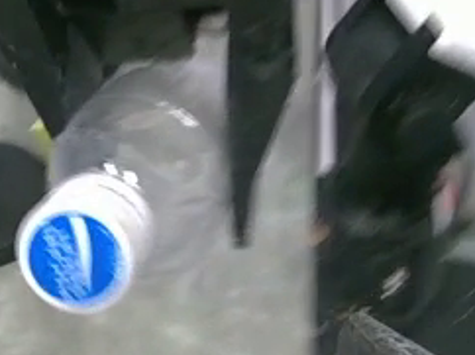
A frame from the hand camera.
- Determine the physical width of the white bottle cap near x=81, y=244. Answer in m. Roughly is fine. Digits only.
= 0.04
